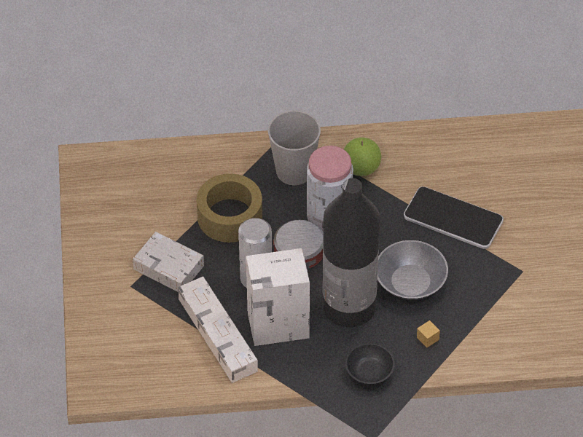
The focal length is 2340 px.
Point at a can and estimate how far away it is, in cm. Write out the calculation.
Position in the image: (301, 239)
Opposite edges: (277, 228), (322, 252)
Size in the image = √((322 - 277)² + (252 - 228)²) = 51 px
Physical size ≈ 8.6 cm
Distance = focal length · physical size / size in the image = 2340 · 8.6 / 51 = 394.6 cm
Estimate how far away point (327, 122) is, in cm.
490.3
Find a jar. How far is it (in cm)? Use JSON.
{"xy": [326, 180], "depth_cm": 381.3}
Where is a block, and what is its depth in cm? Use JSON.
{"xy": [428, 333], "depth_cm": 376.2}
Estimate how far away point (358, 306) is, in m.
3.76
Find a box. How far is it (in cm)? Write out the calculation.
Position in the image: (278, 296)
Opposite edges: (247, 301), (309, 292)
Size in the image = √((309 - 247)² + (301 - 292)²) = 63 px
Physical size ≈ 10.2 cm
Distance = focal length · physical size / size in the image = 2340 · 10.2 / 63 = 378.9 cm
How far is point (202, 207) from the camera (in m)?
3.90
